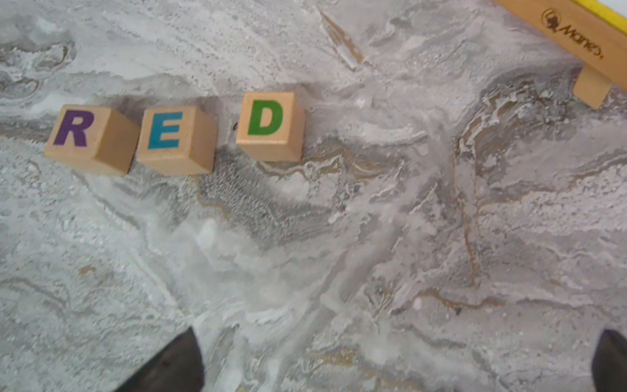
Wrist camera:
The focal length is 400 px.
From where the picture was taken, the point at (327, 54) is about 0.261 metres away.
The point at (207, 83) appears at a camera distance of 0.274 metres.
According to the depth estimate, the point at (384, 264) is 0.223 metres from the camera.
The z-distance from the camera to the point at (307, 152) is 0.249 metres.
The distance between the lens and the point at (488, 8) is 0.245 metres.
